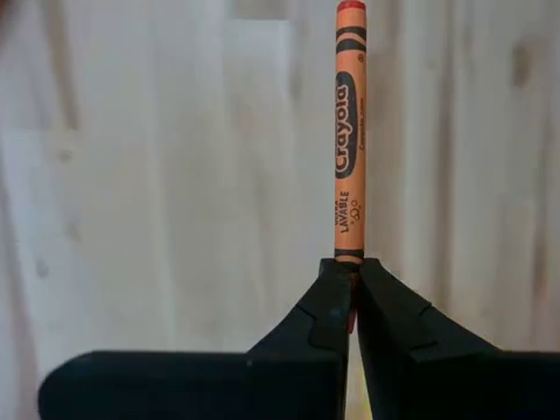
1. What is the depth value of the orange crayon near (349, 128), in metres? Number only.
0.100
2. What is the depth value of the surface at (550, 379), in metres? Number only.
0.033
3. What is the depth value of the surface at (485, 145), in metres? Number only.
0.293
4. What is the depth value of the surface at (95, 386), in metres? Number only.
0.036
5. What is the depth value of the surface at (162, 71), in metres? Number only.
0.246
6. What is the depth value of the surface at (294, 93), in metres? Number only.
0.261
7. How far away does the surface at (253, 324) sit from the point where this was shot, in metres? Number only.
0.282
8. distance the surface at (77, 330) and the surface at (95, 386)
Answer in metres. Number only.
0.261
